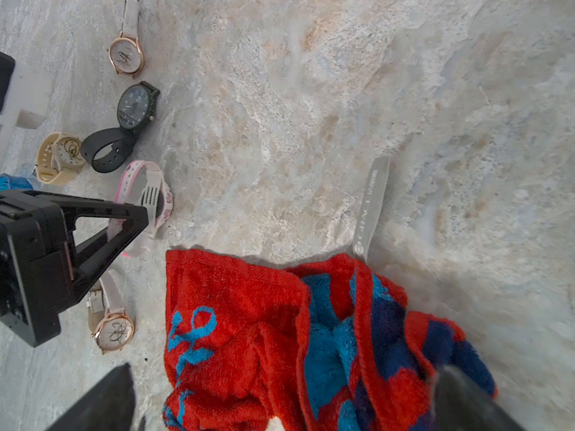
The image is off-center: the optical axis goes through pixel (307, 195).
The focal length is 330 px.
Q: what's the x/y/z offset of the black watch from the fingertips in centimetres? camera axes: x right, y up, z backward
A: [-13.8, 13.1, -20.5]
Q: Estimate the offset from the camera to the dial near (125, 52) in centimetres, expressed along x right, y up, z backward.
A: [-15.1, 12.2, -30.4]
